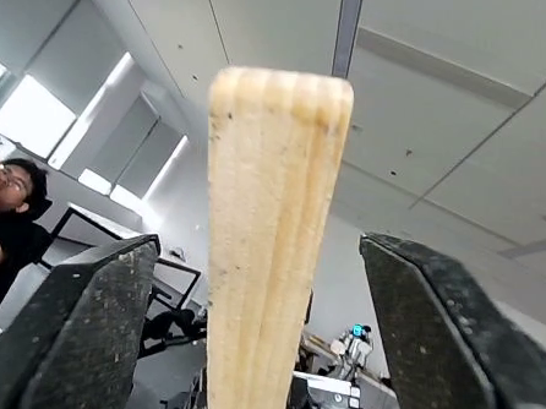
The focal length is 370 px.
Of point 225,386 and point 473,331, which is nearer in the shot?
point 473,331

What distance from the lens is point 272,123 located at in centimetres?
8.0

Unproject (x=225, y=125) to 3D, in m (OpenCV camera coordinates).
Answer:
(-0.010, -0.017, 0.080)

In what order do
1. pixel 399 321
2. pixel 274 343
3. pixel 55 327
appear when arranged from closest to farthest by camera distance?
pixel 55 327, pixel 399 321, pixel 274 343

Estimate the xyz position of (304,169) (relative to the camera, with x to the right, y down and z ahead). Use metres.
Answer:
(0.007, -0.008, 0.083)

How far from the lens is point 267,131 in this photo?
80 millimetres

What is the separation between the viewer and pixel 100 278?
0.223ft

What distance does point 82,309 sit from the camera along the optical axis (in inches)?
2.39

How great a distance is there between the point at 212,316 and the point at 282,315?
0.020 metres

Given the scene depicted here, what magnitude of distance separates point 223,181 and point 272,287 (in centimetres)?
3.2

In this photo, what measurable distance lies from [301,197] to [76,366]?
2.17 inches

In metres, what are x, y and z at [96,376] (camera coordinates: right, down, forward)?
(-0.031, 0.031, 0.063)

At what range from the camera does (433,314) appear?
63mm

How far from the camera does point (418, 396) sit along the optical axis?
6.8cm

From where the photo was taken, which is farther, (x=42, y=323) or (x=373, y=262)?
(x=373, y=262)

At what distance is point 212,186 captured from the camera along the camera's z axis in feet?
0.283

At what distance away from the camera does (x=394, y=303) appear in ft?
0.267

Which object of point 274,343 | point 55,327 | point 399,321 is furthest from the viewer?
point 274,343

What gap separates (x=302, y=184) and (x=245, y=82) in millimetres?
25

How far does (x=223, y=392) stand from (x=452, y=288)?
8.9 cm

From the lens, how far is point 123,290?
78mm

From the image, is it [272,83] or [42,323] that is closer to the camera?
[42,323]

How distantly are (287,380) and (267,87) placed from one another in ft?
0.298
